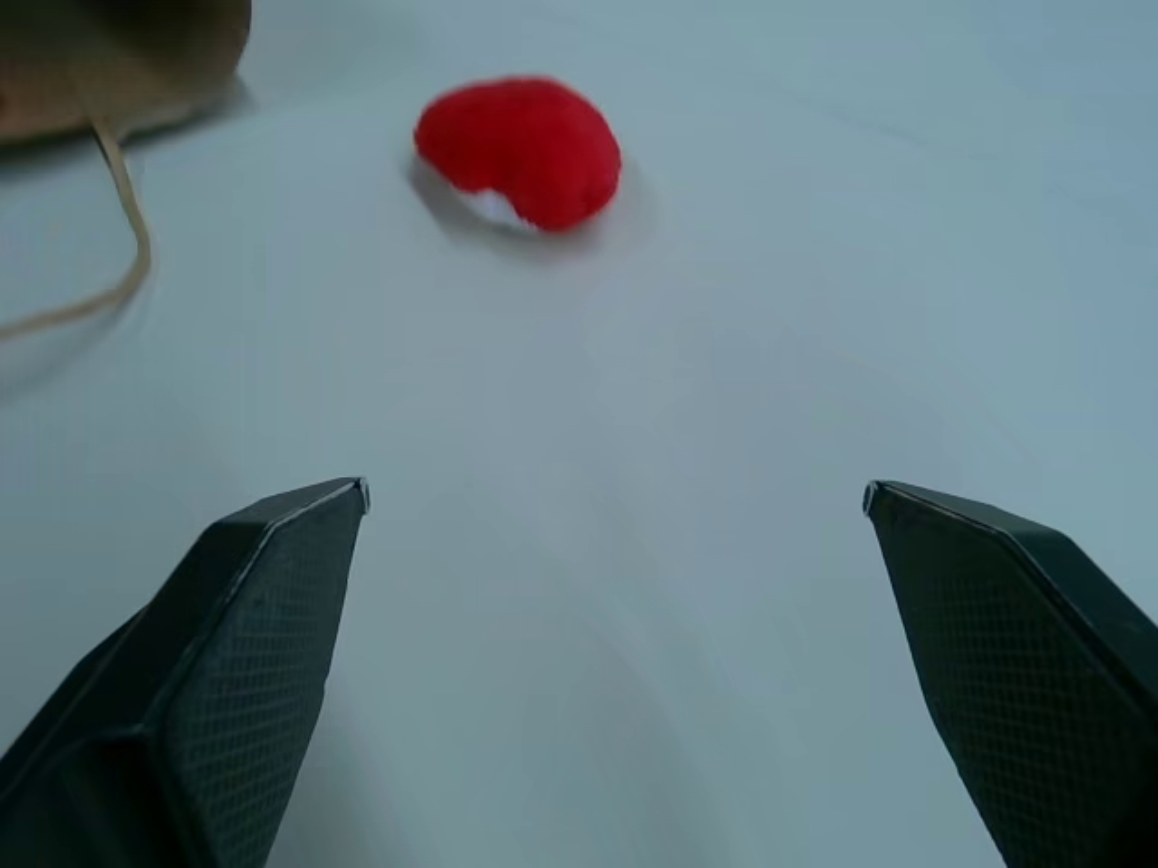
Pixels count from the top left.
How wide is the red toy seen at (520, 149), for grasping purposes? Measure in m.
0.06 m
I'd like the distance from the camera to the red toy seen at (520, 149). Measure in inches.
8 in
